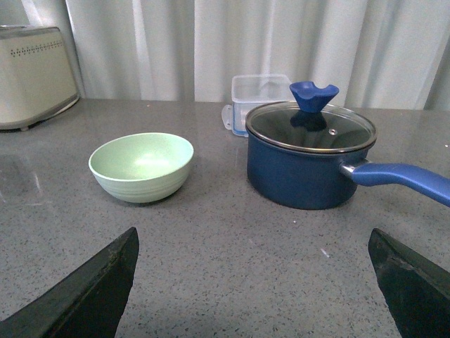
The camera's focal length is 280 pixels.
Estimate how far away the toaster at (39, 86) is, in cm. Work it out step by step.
Real span ≈ 20.2 cm
Opposite edges: (39, 27), (39, 120)
Span in the image = 120 − 27 = 93 px
Depth = focal length × real span ÷ span in the image = 280 × 20.2 ÷ 93 = 60.8 cm
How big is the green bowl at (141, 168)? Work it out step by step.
Real span ≈ 12.2 cm
Opposite edges: (89, 167), (190, 167)
Span in the image = 190 − 89 = 101 px
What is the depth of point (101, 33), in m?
0.675
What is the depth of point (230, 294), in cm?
25.1
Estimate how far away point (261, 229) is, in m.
0.326
